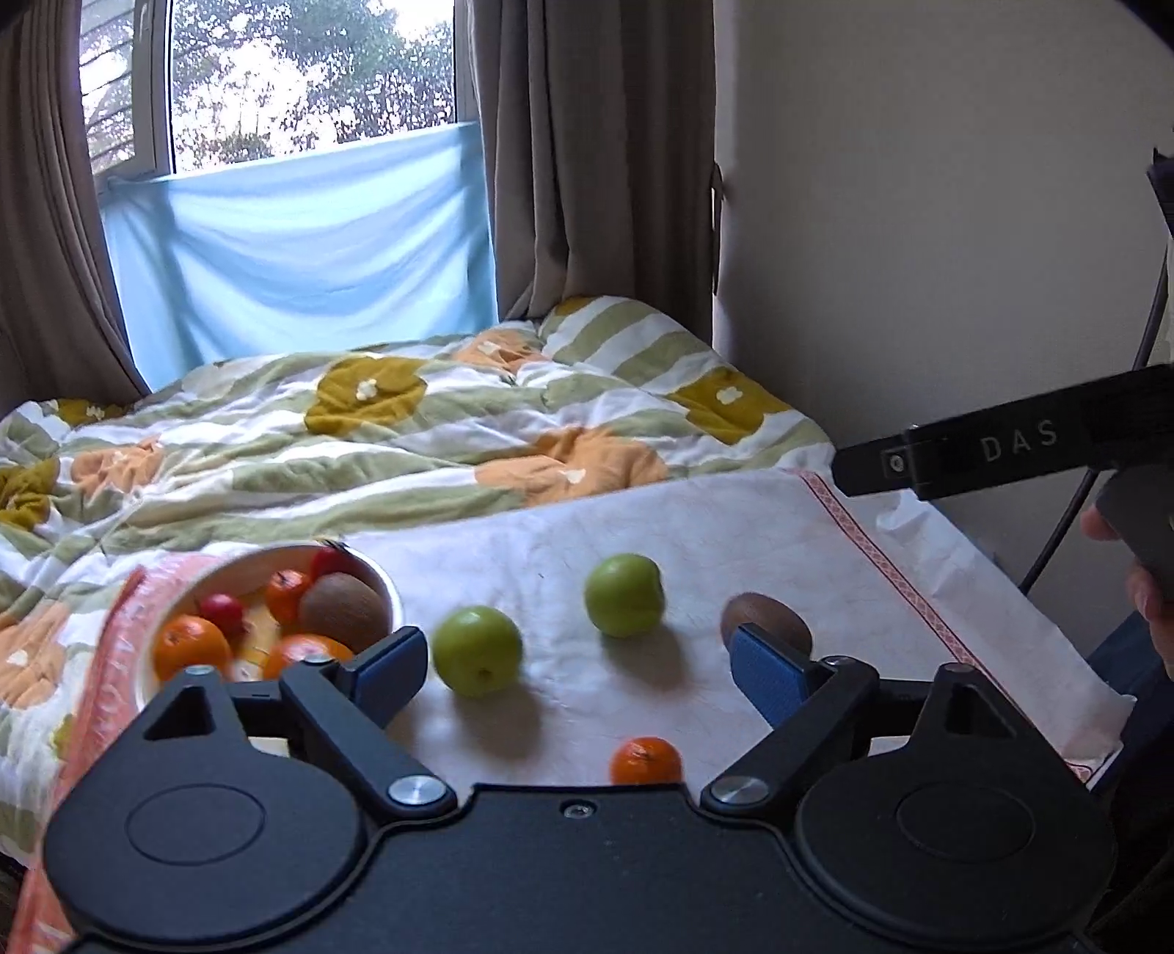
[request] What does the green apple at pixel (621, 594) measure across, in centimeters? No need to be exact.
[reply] It measures about 5 centimeters.
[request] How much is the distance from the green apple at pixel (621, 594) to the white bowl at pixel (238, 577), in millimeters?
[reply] approx 284 millimeters
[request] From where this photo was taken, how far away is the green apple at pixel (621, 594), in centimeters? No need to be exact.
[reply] Looks like 33 centimeters.
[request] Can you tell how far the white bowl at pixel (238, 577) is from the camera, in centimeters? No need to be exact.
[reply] About 35 centimeters from the camera.
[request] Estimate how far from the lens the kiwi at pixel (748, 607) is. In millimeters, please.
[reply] Estimated at 325 millimeters.
